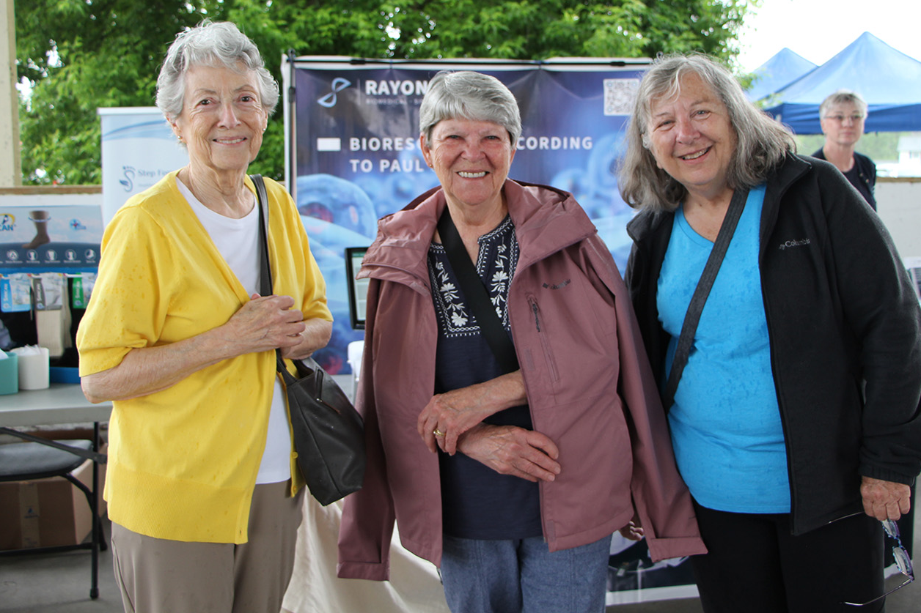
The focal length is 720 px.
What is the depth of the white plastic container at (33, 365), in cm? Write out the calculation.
Endpoints: (29, 345), (29, 390)
Actual span: about 16.6 cm
Span in the image = 390 - 345 = 45 px
Depth = focal length * actual span / span in the image = 720 * 16.6 / 45 = 265.6 cm
